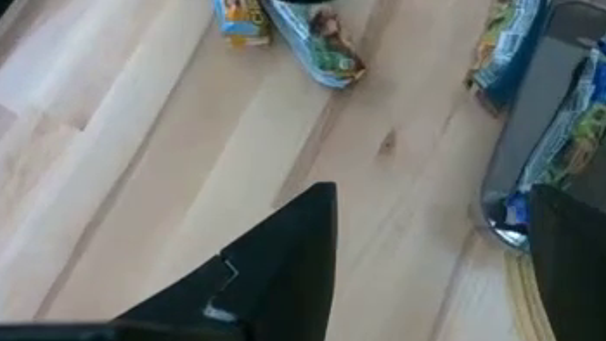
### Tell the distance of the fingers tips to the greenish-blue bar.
~0.273 meters.

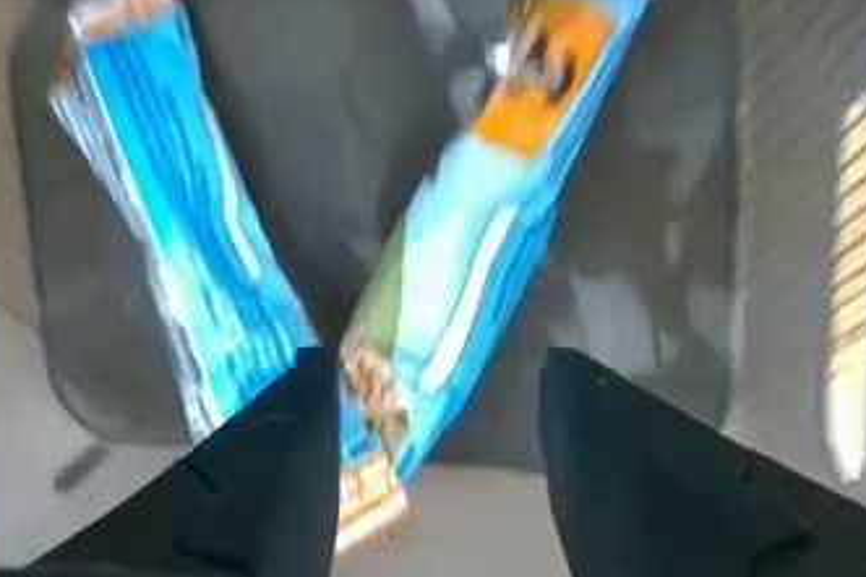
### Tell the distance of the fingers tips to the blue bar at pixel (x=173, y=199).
~0.094 meters.

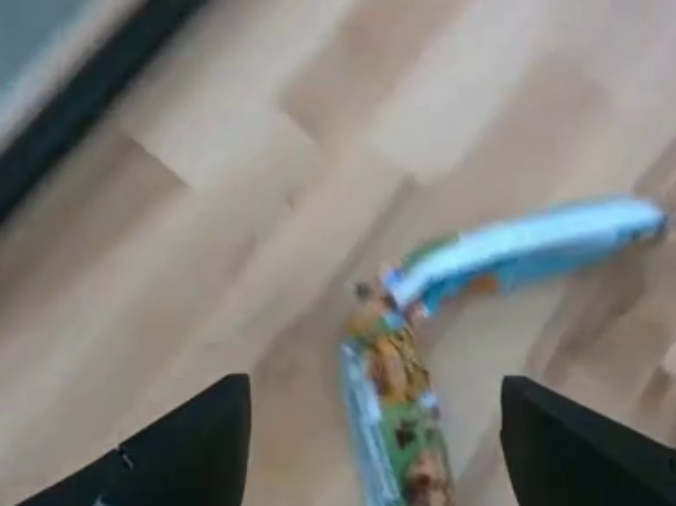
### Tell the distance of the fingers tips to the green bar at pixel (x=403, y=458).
~0.137 meters.

